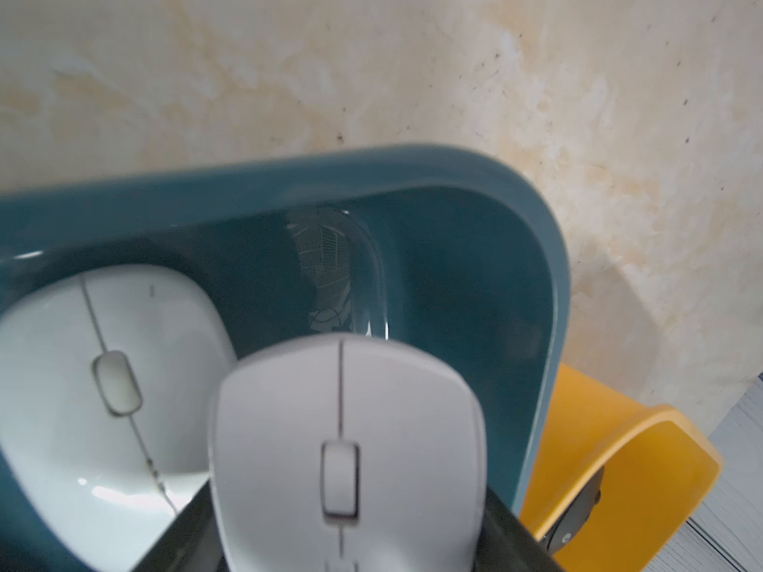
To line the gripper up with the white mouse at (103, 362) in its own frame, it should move 6cm to the left and 3cm up.
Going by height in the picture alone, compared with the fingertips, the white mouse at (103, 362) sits higher.
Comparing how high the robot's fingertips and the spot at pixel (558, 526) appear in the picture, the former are higher.
